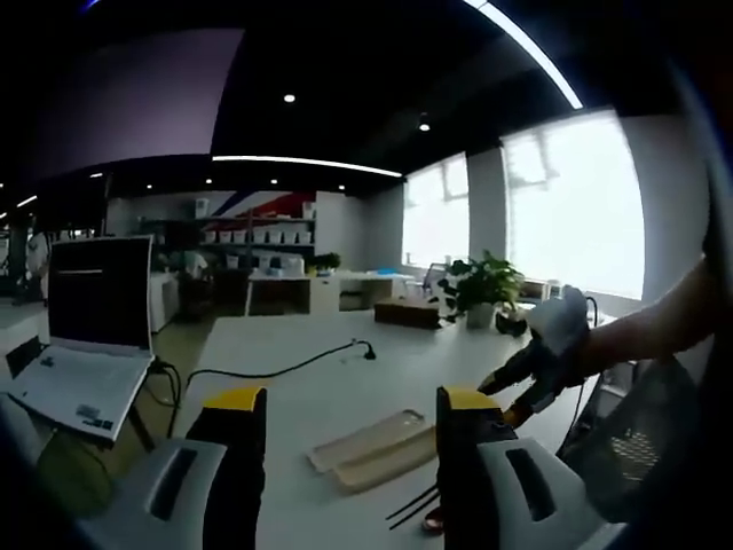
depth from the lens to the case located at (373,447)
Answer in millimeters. Roughly 346 millimeters.
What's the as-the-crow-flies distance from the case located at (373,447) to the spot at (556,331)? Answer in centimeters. Roughly 33.7 centimeters.
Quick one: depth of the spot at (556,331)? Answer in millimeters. Roughly 197 millimeters from the viewpoint.
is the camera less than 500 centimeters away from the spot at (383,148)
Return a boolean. true
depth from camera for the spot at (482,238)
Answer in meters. It's about 2.926 meters away.
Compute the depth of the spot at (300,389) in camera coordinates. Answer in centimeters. The camera is 53.7 centimeters from the spot at (300,389).
